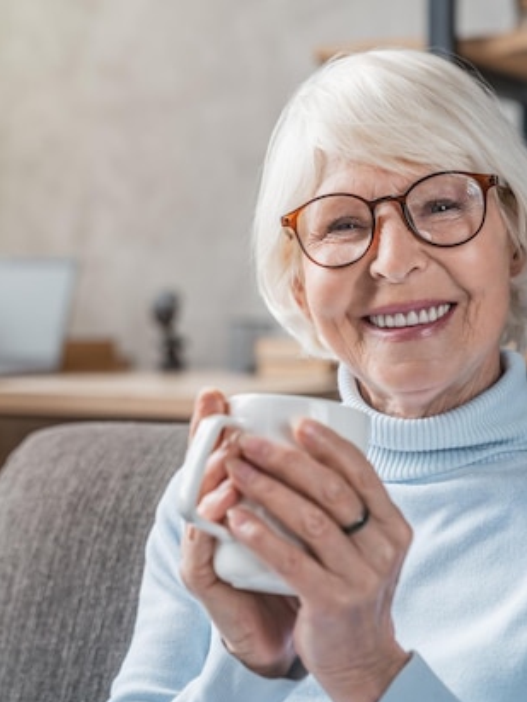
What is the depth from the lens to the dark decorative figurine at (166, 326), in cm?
282.0
